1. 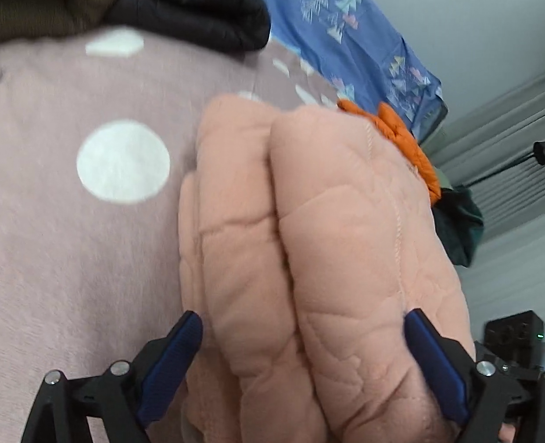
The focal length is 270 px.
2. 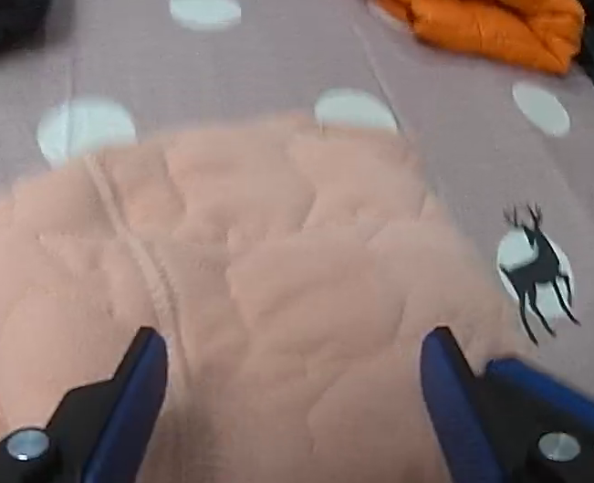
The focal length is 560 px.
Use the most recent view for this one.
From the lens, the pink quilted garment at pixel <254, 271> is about 16.8 centimetres away.
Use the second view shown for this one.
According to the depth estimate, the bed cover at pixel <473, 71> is 49.7 centimetres from the camera.
